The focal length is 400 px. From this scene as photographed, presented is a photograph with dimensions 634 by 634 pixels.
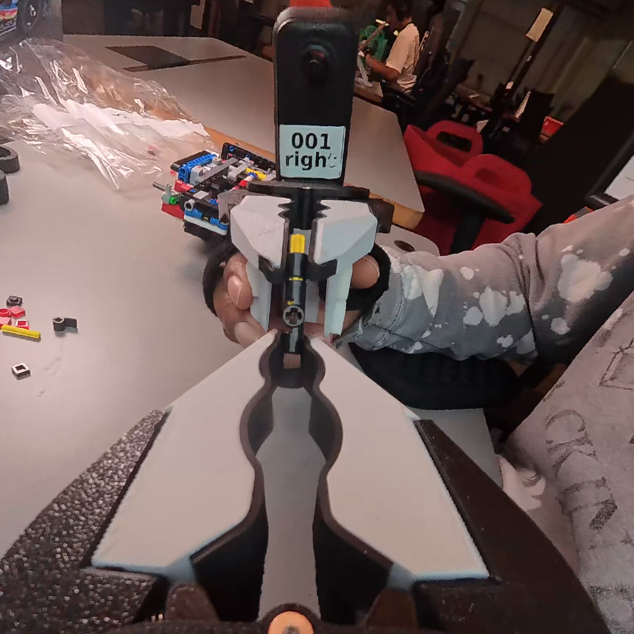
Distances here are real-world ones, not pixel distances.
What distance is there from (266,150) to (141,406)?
57.8 centimetres

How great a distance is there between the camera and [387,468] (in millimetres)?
79

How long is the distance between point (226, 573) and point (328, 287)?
13.4cm

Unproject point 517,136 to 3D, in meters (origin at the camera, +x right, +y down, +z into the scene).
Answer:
(1.951, -1.712, 4.444)

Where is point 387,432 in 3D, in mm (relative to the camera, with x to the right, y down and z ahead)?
(16, 27, 89)

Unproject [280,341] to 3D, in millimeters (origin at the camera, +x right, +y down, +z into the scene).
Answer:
(-12, 9, 128)

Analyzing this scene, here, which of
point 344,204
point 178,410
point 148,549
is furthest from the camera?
point 344,204

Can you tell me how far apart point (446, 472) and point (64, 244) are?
0.40 m

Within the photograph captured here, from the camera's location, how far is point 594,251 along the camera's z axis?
351 mm

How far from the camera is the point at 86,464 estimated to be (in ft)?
0.67

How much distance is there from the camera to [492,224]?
1064 millimetres

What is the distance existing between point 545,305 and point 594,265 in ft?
0.15

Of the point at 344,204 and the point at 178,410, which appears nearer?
the point at 178,410

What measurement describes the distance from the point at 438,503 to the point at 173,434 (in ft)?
0.19

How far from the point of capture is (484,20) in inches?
222.19

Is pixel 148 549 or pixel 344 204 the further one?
pixel 344 204

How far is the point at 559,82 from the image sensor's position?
5572mm

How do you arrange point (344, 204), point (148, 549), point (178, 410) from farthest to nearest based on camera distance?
1. point (344, 204)
2. point (178, 410)
3. point (148, 549)

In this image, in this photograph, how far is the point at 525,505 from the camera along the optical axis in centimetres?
27.8

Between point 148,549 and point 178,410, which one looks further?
point 178,410

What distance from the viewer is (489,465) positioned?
32.3 cm

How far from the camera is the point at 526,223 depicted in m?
1.07

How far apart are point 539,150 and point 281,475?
1391 millimetres
